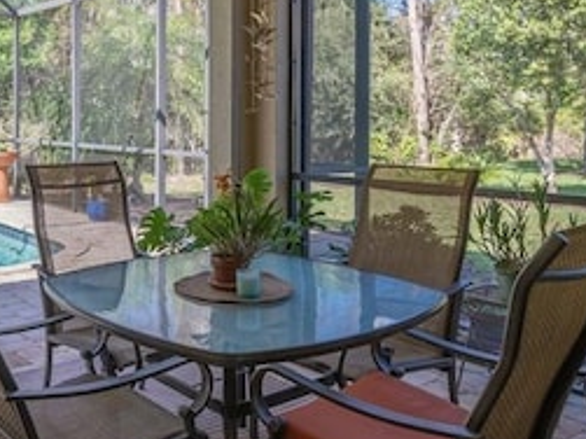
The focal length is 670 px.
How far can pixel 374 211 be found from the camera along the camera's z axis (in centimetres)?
311

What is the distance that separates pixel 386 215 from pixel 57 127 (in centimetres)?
527

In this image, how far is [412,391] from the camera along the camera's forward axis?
7.37ft

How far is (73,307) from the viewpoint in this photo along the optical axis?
2065mm

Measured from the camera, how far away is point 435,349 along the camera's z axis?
2.66m

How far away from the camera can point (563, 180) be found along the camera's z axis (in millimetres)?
3762

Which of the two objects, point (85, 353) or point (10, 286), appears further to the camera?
point (10, 286)

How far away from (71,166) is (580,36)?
2.58 meters

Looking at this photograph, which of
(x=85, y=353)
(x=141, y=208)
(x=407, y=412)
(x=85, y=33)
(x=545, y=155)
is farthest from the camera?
(x=85, y=33)

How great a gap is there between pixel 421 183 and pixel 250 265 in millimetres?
952

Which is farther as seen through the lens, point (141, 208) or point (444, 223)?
point (141, 208)

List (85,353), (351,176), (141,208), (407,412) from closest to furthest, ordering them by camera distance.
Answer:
(407,412)
(85,353)
(351,176)
(141,208)

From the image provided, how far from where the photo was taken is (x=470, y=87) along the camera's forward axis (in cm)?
406

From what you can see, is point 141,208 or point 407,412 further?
point 141,208

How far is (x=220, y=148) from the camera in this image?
469 centimetres

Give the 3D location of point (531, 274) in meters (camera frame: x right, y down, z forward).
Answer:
(0.44, 0.09, 1.47)

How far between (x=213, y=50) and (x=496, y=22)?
5.78 ft

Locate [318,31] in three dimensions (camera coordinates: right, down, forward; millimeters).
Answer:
(164, -1300, 4658)

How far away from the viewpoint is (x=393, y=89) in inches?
171

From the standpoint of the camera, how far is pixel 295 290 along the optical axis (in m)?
2.43

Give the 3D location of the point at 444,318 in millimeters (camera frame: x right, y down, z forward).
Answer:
(527, 347, 2807)

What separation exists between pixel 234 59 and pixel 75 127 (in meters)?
3.07

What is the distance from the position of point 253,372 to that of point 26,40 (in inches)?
275
